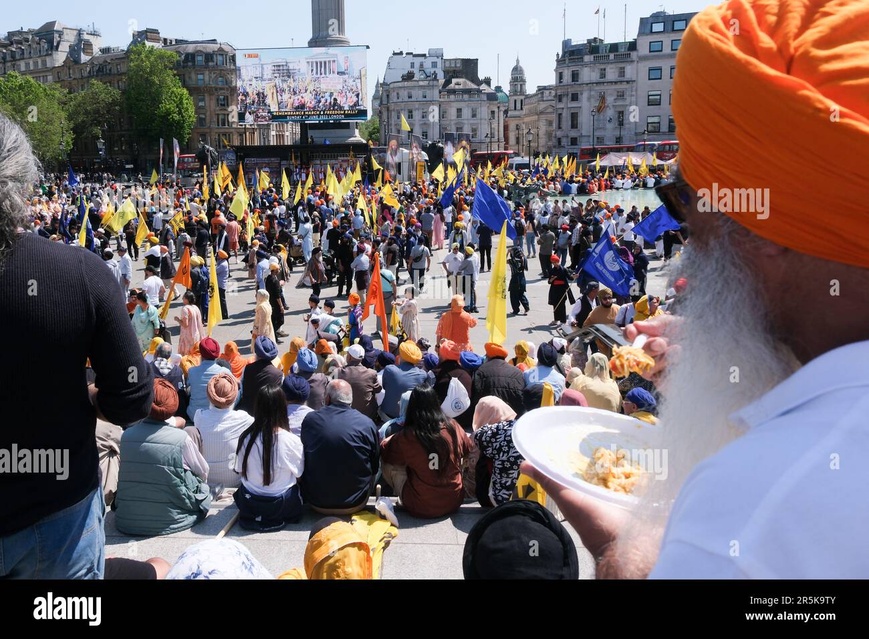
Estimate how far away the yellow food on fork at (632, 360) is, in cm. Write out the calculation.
Edges: (609, 362), (655, 362)
Actual size ≈ 11.0 cm
Apparent size = 655 − 609 = 46 px
Focal length ≈ 720 px
Depth = focal length × actual size / apparent size = 720 × 11.0 / 46 = 172.2 cm
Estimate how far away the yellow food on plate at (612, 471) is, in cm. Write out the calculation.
Edges: (589, 460), (641, 480)
Actual size ≈ 13.6 cm
Apparent size = √((641 − 589)² + (480 − 460)²) = 56 px
Depth = focal length × actual size / apparent size = 720 × 13.6 / 56 = 174.9 cm
